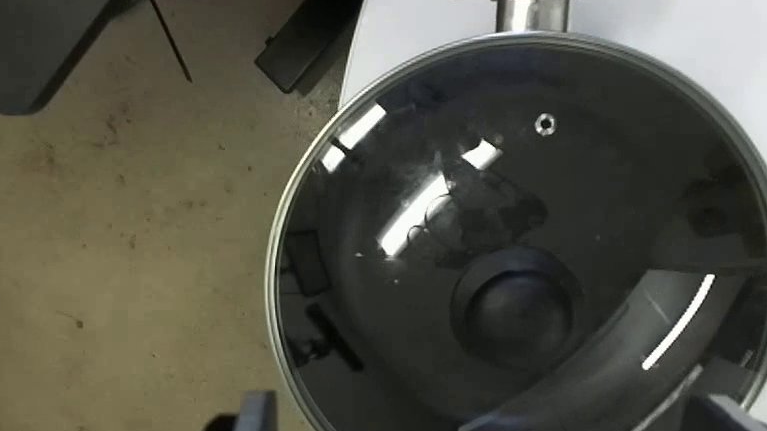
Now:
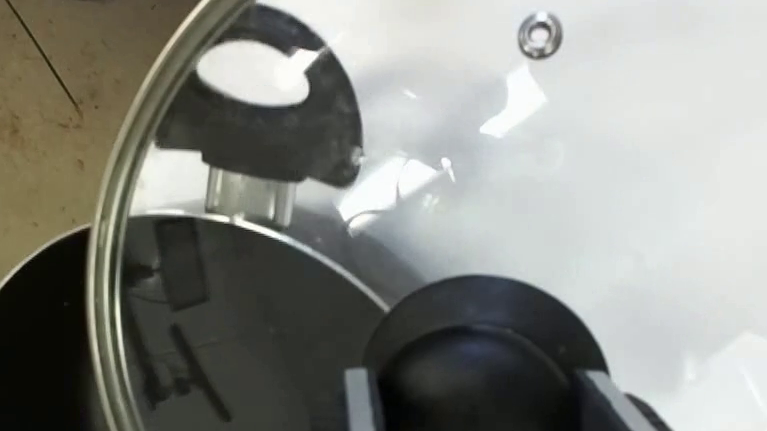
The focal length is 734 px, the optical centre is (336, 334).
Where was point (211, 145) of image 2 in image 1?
out of view
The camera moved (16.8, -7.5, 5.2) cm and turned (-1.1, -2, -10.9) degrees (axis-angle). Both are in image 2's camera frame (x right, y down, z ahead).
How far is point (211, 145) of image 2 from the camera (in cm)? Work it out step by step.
Match in image 1: out of view, so can't triangulate
Estimated depth ≈ 24.2 cm
